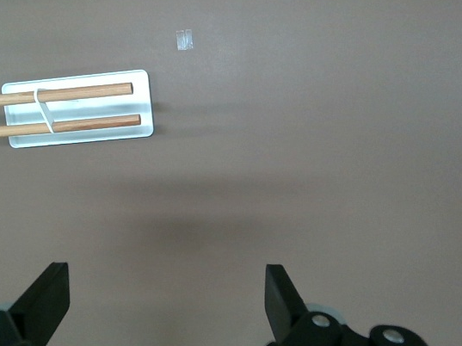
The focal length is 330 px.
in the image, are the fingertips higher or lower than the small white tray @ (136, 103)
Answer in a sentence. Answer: In the image, the fingertips appear lower than the small white tray @ (136, 103).
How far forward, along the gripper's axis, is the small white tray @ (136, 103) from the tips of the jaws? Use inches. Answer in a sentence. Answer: For the fingertips to be even with the small white tray @ (136, 103), the arm must advance 14.8 inches.
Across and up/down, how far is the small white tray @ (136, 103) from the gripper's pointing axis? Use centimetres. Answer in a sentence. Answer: To center the small white tray @ (136, 103) on the tool axis, the gripper moves 7.5 centimetres to the left and 9.4 centimetres up.
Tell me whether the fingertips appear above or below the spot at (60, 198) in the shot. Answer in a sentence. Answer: The fingertips appear below the spot at (60, 198) in the shot.
